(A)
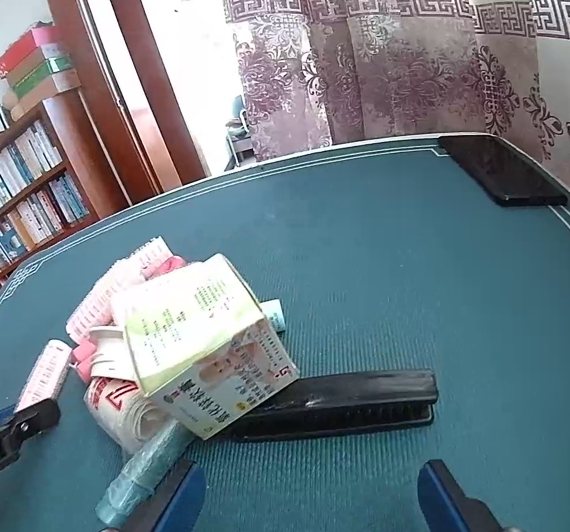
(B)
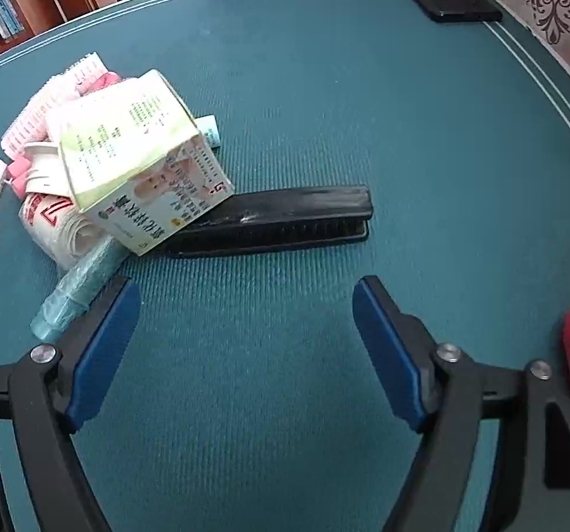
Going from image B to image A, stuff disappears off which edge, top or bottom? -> Bottom
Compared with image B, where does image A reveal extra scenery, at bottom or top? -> Top
